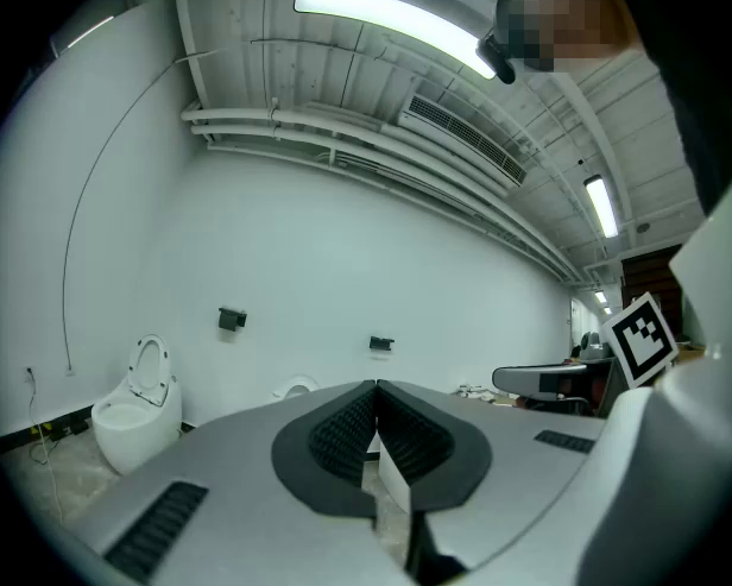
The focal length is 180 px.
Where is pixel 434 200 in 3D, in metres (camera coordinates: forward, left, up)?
(1.770, -0.745, 1.024)

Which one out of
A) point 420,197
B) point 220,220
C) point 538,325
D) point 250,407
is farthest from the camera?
point 538,325

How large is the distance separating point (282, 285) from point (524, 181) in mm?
2608

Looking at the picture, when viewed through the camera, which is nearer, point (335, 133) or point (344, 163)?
point (335, 133)

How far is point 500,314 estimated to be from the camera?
1870 millimetres

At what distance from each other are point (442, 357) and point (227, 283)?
1940 mm

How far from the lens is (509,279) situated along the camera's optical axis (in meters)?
2.012

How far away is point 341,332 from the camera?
137.0 centimetres

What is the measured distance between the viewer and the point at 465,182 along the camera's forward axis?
134.6cm

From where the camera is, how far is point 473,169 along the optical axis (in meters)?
1.286

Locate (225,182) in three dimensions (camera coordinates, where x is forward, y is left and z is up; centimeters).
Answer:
(126.3, 130.2, 100.8)

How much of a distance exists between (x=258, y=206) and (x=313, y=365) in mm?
1384

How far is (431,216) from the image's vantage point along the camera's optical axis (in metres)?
1.783

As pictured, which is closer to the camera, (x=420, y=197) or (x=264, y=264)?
(x=264, y=264)

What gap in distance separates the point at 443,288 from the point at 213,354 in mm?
2065

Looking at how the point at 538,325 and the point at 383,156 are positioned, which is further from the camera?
the point at 538,325

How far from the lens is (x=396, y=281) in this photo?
61.08 inches

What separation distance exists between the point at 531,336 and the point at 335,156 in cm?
338.6

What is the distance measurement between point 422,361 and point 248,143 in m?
2.743

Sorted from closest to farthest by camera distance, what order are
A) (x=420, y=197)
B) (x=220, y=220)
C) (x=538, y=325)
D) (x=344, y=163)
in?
(x=220, y=220) < (x=344, y=163) < (x=420, y=197) < (x=538, y=325)

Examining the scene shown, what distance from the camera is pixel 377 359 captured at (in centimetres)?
141.0

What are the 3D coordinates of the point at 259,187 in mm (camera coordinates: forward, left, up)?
(1346, 956, 940)

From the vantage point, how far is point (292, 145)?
145.4 centimetres
